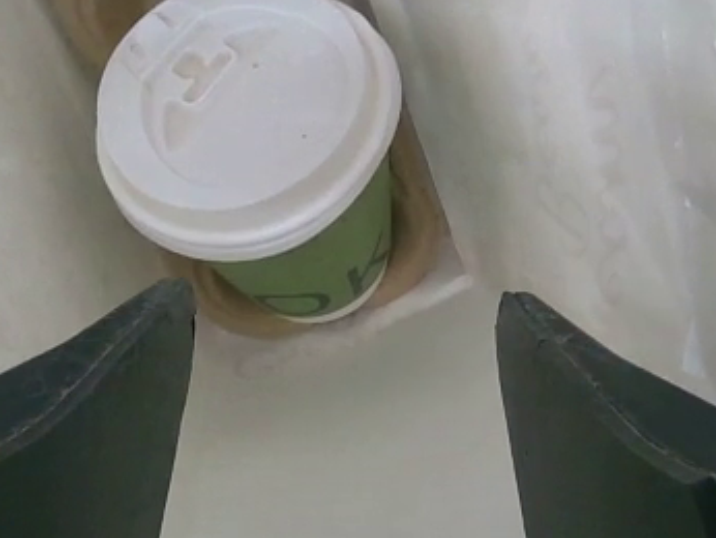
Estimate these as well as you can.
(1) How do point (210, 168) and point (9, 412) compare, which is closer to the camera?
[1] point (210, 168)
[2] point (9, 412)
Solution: 2
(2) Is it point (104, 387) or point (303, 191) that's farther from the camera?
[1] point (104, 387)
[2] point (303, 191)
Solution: 2
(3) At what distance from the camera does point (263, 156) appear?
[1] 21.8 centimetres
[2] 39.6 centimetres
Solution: 1
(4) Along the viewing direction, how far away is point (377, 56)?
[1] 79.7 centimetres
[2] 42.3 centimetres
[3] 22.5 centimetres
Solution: 3
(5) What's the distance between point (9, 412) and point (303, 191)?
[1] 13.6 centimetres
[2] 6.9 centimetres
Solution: 1
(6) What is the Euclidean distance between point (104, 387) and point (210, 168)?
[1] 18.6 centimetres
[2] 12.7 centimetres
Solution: 2
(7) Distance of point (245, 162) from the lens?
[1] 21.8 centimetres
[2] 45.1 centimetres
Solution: 1
